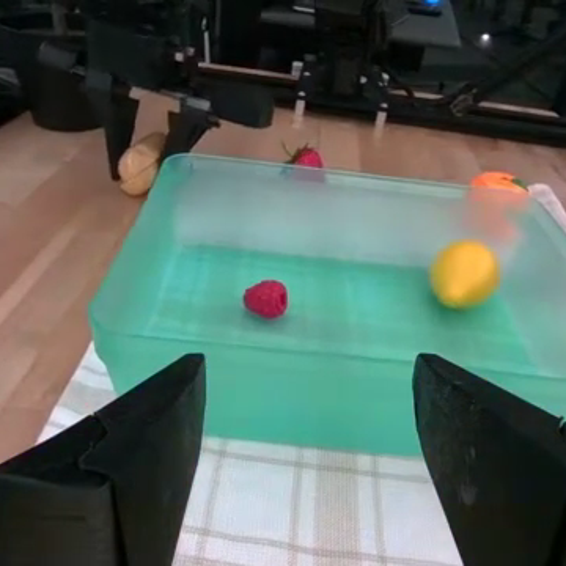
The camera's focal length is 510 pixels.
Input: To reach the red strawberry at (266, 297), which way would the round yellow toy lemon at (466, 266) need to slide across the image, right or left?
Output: left
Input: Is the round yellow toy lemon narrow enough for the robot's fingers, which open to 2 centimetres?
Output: no
